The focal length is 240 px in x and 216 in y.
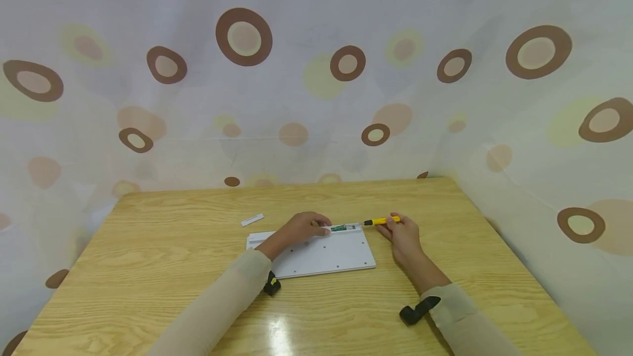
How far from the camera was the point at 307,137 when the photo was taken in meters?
0.629

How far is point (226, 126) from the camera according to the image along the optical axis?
0.585 meters

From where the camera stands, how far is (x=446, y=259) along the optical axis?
54.3cm

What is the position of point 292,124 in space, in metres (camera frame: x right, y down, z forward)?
(-0.043, -0.147, 0.601)

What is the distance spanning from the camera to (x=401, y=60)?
1.668 feet

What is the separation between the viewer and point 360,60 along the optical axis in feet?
1.653

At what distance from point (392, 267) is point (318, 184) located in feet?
1.076

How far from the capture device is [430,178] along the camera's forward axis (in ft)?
2.541

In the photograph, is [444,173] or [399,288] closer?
[399,288]

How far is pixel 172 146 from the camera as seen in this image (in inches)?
23.83

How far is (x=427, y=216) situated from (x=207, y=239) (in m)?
0.556

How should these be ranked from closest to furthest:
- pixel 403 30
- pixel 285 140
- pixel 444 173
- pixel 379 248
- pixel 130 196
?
pixel 403 30, pixel 379 248, pixel 285 140, pixel 130 196, pixel 444 173

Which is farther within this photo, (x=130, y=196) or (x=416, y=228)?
(x=130, y=196)

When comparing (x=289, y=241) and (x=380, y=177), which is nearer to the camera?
(x=289, y=241)

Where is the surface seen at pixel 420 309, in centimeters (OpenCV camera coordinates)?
(19.4, 25.5, 43.4)

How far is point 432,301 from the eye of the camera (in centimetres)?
42.8

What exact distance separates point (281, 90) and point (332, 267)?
438mm

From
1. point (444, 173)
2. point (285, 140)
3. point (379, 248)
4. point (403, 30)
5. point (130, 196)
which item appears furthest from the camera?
point (444, 173)

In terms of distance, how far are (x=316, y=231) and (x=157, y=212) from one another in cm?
42.9

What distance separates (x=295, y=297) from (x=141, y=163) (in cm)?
53.1

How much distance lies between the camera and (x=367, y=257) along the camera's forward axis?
54.1 centimetres

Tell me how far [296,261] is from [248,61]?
46.7cm

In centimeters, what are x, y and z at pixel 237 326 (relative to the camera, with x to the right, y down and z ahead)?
(-13.3, 29.9, 44.9)
